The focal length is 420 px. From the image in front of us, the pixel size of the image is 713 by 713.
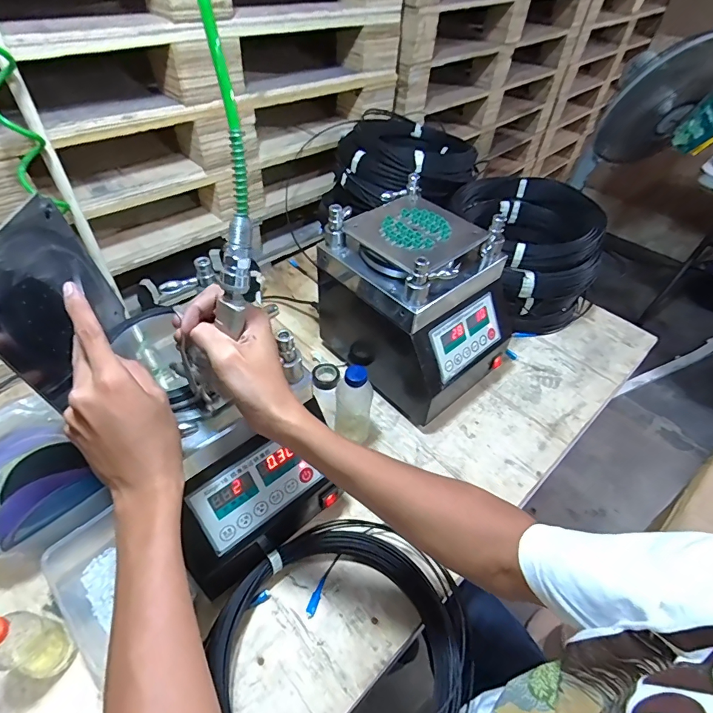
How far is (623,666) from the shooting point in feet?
0.885

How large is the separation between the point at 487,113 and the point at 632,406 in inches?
52.12

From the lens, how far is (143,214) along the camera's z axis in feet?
3.007

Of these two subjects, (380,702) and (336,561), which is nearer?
(336,561)

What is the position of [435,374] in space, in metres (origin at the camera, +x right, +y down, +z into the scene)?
(0.122, 0.028, 0.644)

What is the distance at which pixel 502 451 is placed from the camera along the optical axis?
0.702 m

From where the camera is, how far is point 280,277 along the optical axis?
3.221 feet

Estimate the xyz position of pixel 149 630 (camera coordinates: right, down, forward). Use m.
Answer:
(-0.137, 0.182, 0.271)

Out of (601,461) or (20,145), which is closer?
(20,145)

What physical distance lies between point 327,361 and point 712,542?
63.8 centimetres

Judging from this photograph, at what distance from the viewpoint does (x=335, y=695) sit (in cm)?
47.1

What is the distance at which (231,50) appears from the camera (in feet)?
2.599

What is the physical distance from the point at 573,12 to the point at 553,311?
1.137 m

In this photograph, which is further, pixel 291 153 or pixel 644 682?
pixel 291 153

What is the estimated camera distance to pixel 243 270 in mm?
329

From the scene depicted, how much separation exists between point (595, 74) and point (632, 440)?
1584mm

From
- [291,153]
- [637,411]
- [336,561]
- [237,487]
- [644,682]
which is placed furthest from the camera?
[637,411]

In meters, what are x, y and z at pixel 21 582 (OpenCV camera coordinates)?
(-0.440, 0.298, 0.537)

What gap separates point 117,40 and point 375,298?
0.591 meters

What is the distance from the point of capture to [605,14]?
1532mm

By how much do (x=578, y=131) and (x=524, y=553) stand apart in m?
2.416

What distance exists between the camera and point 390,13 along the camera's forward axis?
0.982m

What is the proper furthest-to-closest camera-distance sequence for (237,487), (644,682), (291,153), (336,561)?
1. (291,153)
2. (336,561)
3. (237,487)
4. (644,682)
